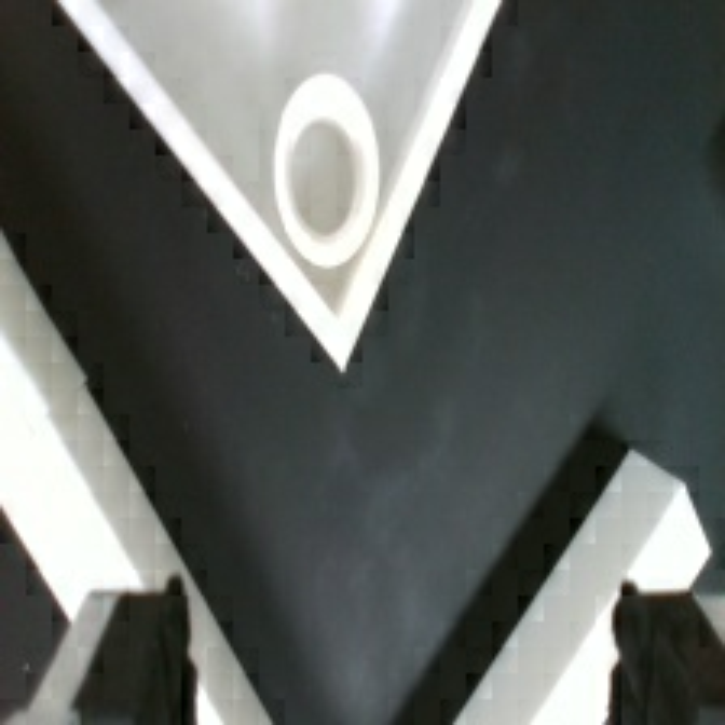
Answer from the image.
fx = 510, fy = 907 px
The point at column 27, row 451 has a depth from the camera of 15 cm.
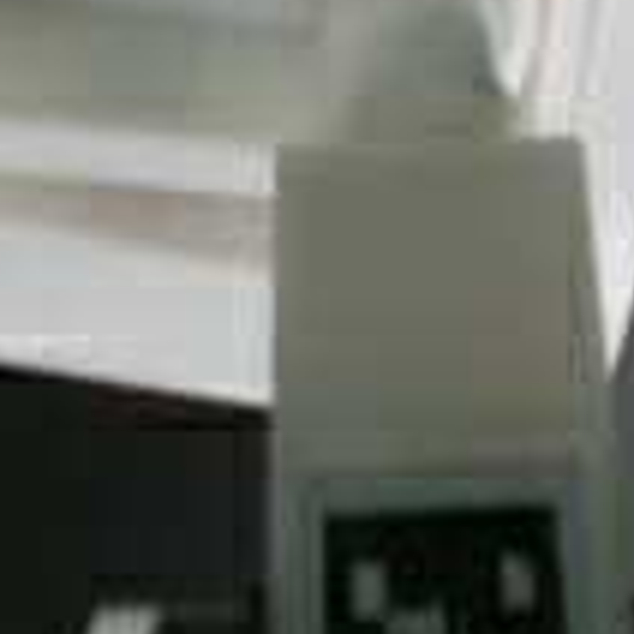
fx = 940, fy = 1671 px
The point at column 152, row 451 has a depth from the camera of 24 cm.
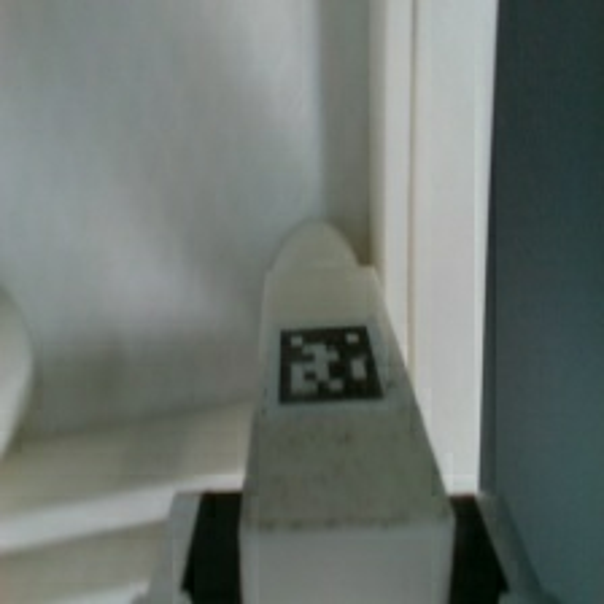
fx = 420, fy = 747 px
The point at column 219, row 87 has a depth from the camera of 13 cm.
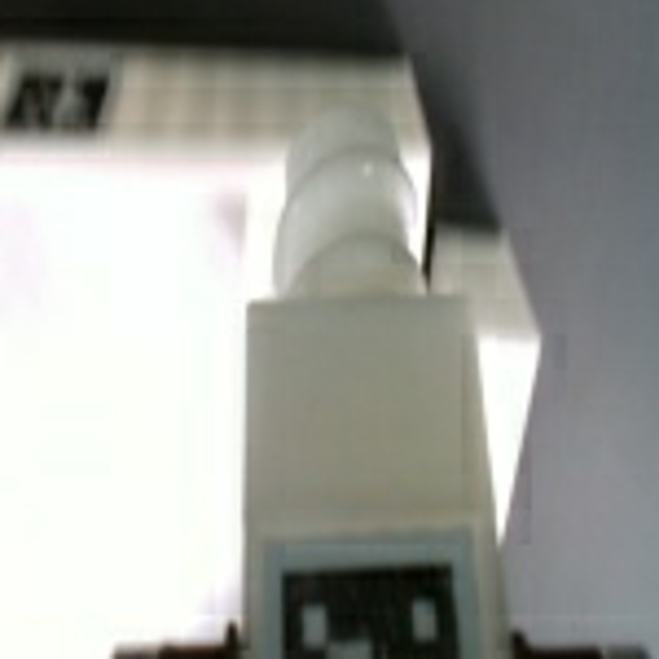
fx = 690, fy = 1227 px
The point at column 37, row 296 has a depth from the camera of 19 cm.
